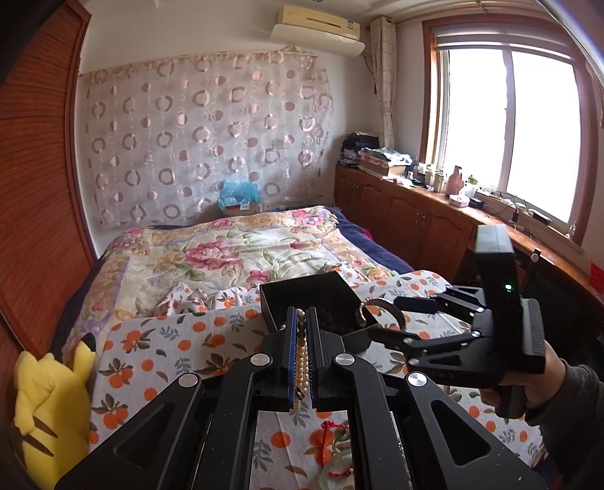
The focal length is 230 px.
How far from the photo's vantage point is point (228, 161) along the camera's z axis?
1.848 m

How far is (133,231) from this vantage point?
111.0 cm

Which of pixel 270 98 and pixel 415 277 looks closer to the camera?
pixel 415 277

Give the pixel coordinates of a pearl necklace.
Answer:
(301, 354)

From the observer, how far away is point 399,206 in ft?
5.230

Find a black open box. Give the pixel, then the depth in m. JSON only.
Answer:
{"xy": [313, 298], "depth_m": 0.371}

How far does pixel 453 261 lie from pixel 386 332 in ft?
4.466

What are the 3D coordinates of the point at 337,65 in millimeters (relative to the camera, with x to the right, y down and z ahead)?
(355, -1876, 1688)

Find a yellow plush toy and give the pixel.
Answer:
(49, 400)

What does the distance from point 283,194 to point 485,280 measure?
2152mm

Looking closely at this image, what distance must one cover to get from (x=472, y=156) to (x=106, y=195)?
3086mm

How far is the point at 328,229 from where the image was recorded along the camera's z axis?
1366mm

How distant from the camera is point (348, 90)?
1.862m

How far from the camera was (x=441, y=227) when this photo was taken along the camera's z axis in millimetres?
1287

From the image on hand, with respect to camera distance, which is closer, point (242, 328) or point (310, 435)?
point (310, 435)

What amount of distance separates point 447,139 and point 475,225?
1.016m

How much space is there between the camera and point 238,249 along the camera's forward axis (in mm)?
1122

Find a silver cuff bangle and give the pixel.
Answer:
(382, 304)

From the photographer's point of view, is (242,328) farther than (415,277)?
No

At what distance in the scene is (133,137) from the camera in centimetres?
134.4

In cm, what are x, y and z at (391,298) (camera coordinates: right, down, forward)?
(16.9, 7.9, 40.9)
